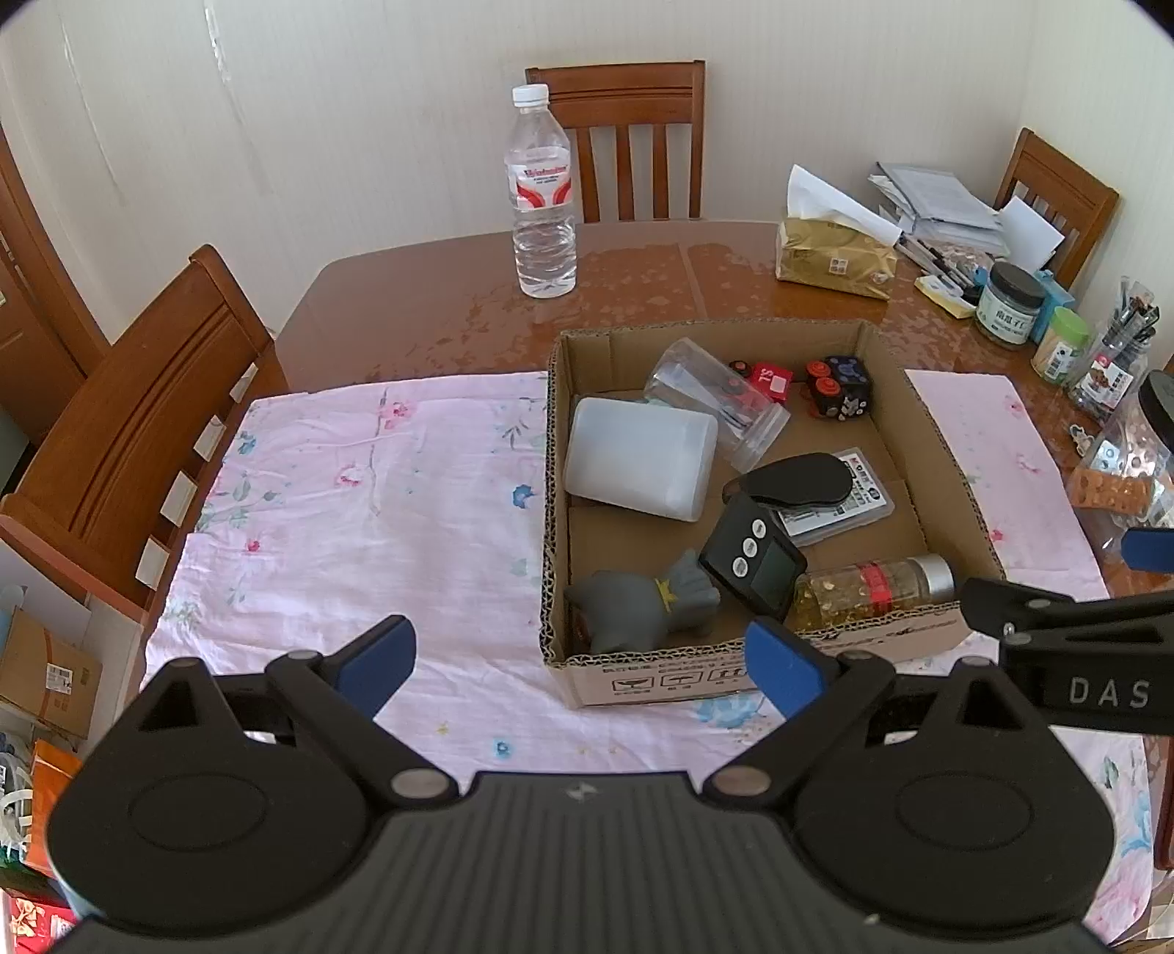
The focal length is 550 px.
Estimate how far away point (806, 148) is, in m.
1.06
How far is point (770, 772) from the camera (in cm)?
6.1
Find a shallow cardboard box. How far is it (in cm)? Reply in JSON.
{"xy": [935, 518], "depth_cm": 30.2}
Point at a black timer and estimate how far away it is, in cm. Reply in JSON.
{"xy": [748, 551], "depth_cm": 29.1}
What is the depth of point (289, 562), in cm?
36.3
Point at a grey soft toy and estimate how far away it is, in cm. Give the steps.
Position in the image: (629, 610)
Opposite edges: (585, 628), (706, 574)
Size in the image = √((706 - 585)² + (628 - 574)²) = 133 px
Physical size ≈ 6.8 cm
Depth = focal length × physical size / size in the image = 550 × 6.8 / 133 = 28.1 cm
